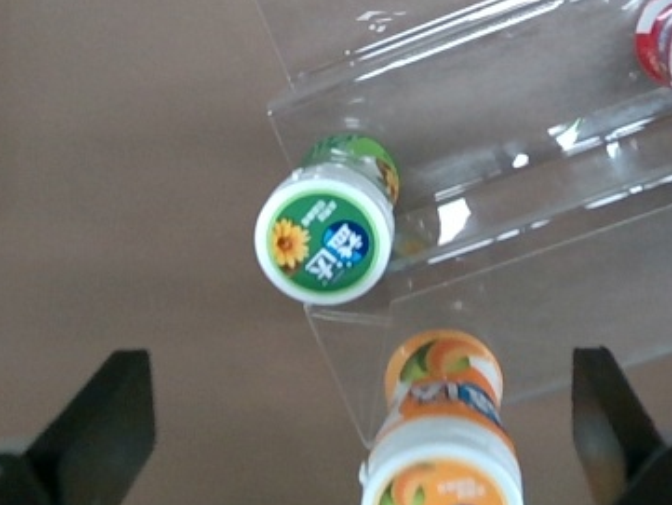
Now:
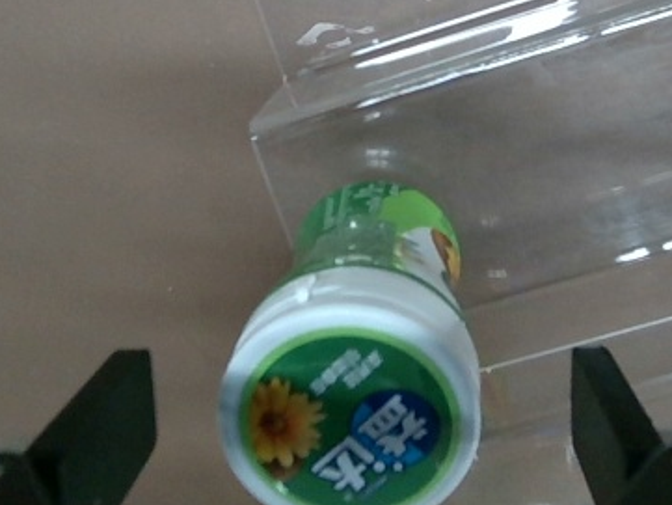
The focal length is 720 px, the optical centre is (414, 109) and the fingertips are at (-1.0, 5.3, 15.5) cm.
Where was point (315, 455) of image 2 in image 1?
[306, 260]
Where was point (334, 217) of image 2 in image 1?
[318, 152]
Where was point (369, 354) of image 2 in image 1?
[329, 202]
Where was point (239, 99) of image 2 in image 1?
[259, 97]
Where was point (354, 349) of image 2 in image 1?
[322, 200]
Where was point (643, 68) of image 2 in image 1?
[502, 55]
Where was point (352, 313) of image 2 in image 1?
[321, 183]
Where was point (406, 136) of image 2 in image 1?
[362, 107]
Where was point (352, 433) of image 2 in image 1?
[324, 246]
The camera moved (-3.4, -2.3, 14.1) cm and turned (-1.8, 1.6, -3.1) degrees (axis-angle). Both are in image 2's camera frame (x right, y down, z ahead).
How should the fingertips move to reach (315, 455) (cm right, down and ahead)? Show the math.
In image 1: (306, 260)
Lens distortion: small
Without the rotation = (306, 260) rotated by (1.8, -1.6, 3.1) degrees = (279, 231)
Shift in y = 231 - 455 = -224 px
Pixels from centre = 231 - 109 = 122 px
Depth = (focal length * move down - pixels from centre * move ahead) / shift = (720 * (-2.3) - 122 * 14.1) / (-224) = (-1656 - 1720.2) / (-224) = -3376.2 / (-224) = 15.1 cm
Right of the camera = (x - centre x) * depth / focal length = (315 - 414) * 15.1 / 720 = -2.1 cm
Down from the camera = (y - centre y) * depth / focal length = (455 - 109) * 15.1 / 720 = 7.3 cm
Offset = (right, down, depth) - fingertips = (-2.1, 7.3, 15.1) - (-1.0, 5.3, 15.5) = (-1.1, 2.0, -0.4) cm
Between the fingers? no
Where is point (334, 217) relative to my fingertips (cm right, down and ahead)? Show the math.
In image 1: (318, 152)
Lens distortion: small
Without the rotation = (318, 152) rotated by (1.8, -1.6, 3.1) degrees = (296, 124)
Shift in y = 124 - 217 = -93 px
Pixels from centre = 124 - 109 = 15 px
Depth = (focal length * move down - pixels from centre * move ahead) / shift = (720 * (-2.3) - 15 * 14.1) / (-93) = (-1656 - 211.5) / (-93) = -1867.5 / (-93) = 20.1 cm
Right of the camera = (x - centre x) * depth / focal length = (334 - 414) * 20.1 / 720 = -2.2 cm
Down from the camera = (y - centre y) * depth / focal length = (217 - 109) * 20.1 / 720 = 3.0 cm
Offset = (right, down, depth) - fingertips = (-2.2, 3.0, 20.1) - (-1.0, 5.3, 15.5) = (-1.2, -2.3, 4.6) cm
Between the fingers? no
